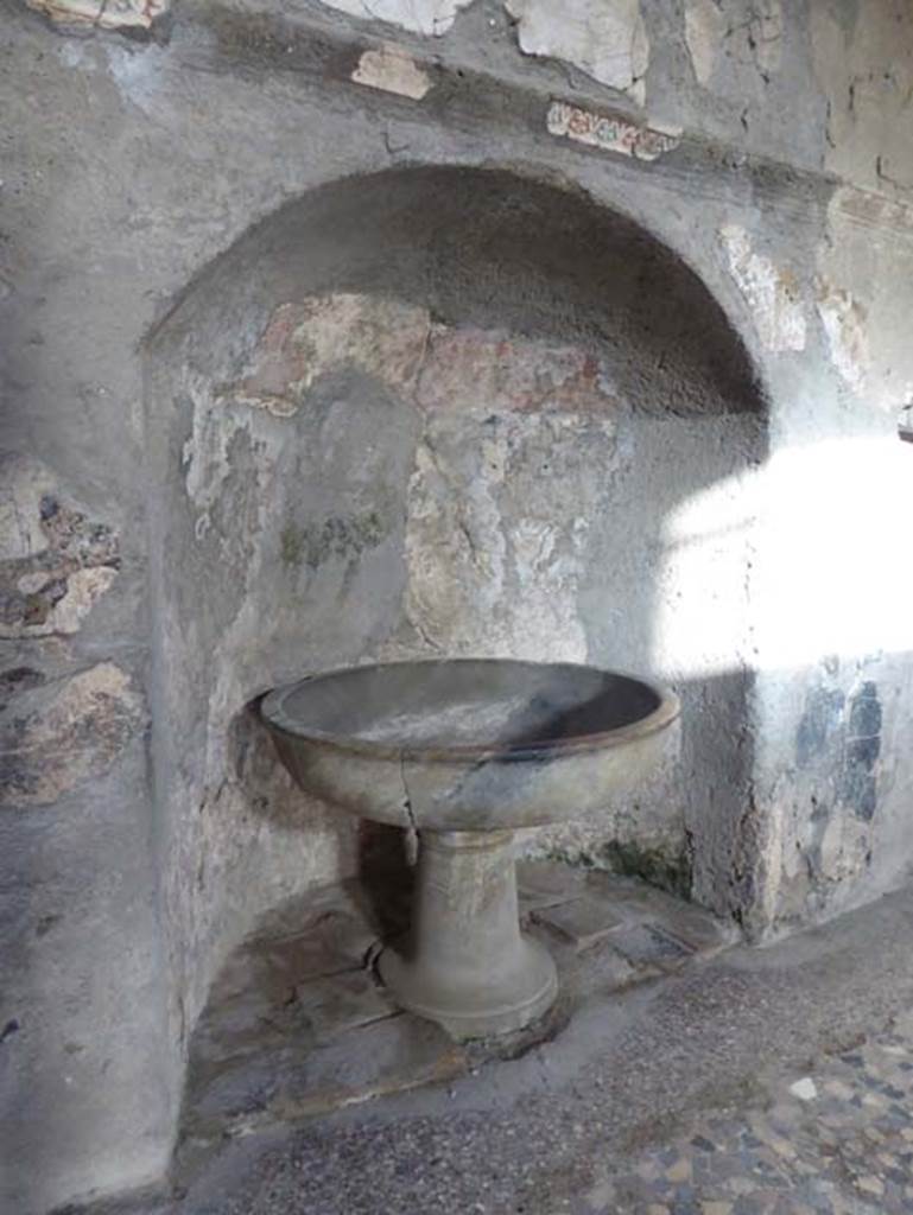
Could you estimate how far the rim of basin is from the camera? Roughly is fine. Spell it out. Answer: Two hundred twenty centimetres
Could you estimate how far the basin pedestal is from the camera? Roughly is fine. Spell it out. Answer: Two hundred sixty-three centimetres
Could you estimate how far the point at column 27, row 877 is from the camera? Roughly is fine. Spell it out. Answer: One hundred ninety-nine centimetres
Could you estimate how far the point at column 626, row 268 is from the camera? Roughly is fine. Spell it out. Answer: Two hundred sixty-seven centimetres
